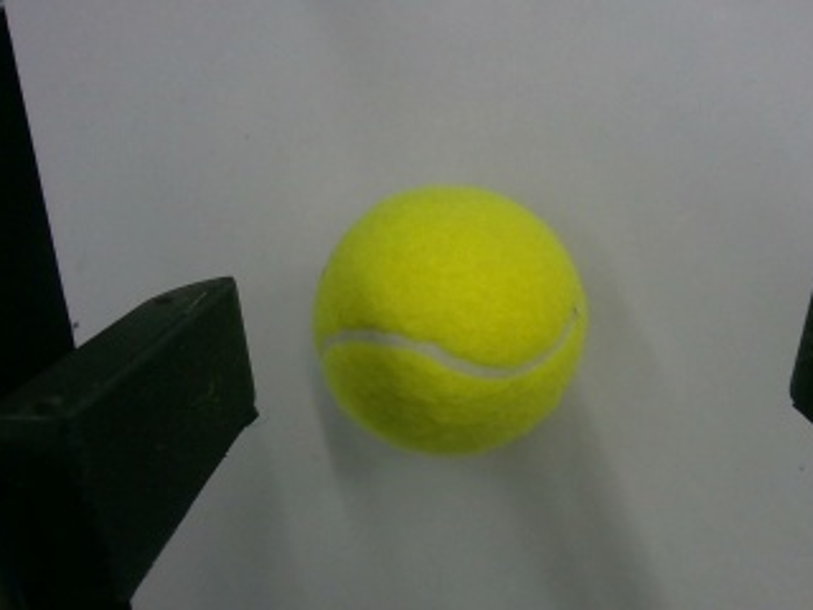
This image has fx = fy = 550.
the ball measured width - 61 mm
